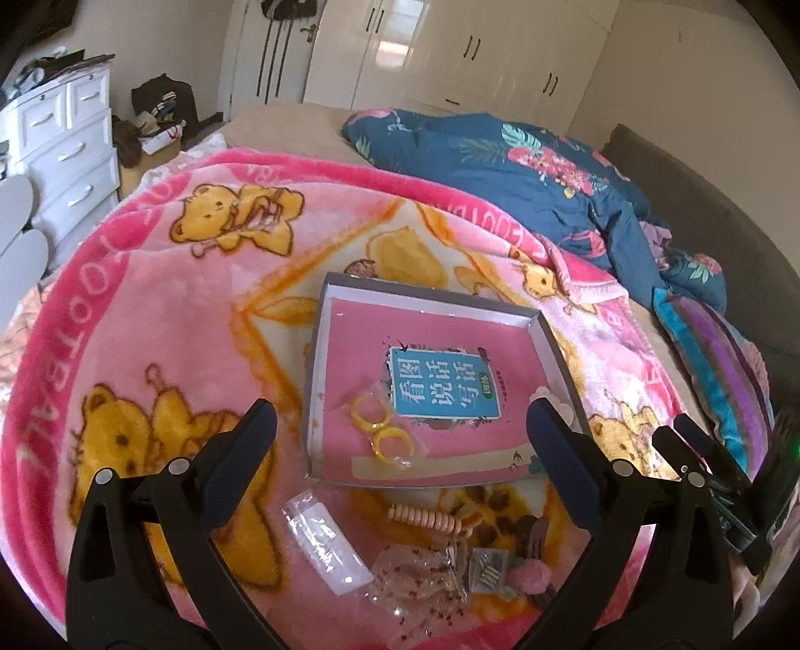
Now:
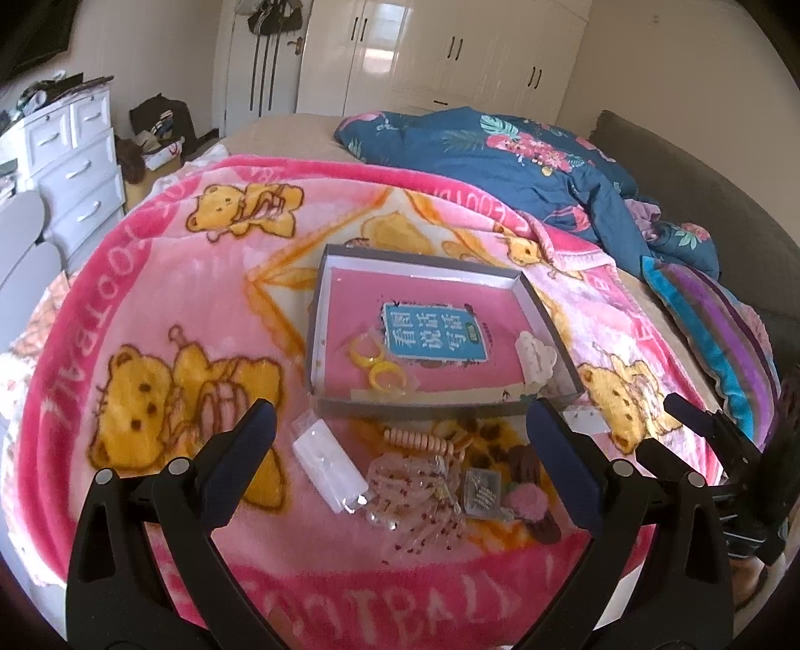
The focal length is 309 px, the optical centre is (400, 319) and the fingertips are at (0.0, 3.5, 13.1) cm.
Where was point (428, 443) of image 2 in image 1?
[436, 521]
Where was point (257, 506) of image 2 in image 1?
[253, 586]
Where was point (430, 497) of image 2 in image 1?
[438, 590]
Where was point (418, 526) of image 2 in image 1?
[426, 620]
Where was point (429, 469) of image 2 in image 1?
[439, 563]
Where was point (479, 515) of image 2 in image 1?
[482, 592]
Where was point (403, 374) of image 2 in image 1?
[411, 441]
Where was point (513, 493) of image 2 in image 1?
[518, 570]
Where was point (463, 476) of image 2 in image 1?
[470, 555]
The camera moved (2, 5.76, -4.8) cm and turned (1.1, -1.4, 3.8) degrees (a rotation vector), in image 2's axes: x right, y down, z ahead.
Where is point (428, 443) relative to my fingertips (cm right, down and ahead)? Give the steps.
Match in image 1: (436, 521)
Lens distortion: too large to triangulate
Depth by eye: about 25.5 cm
Right of the camera: about 2.5 cm
Down from the camera: about 11.0 cm
Offset = (right, down, depth) - fingertips = (2.5, 11.0, 25.5) - (0.0, 3.5, 13.1) = (2.5, 7.5, 12.4) cm
Would the fingertips close on that exact spot? no
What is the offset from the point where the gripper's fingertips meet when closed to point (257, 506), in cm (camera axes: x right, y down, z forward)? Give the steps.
Match in image 1: (253, 586)
Lens distortion: too large to triangulate
Depth by eye: about 18.5 cm
Right of the camera: about -10.9 cm
Down from the camera: about 14.3 cm
Offset = (right, down, depth) - fingertips = (-10.9, 14.3, 18.5) - (0.0, 3.5, 13.1) = (-10.9, 10.8, 5.4) cm
Would the fingertips close on that exact spot? no
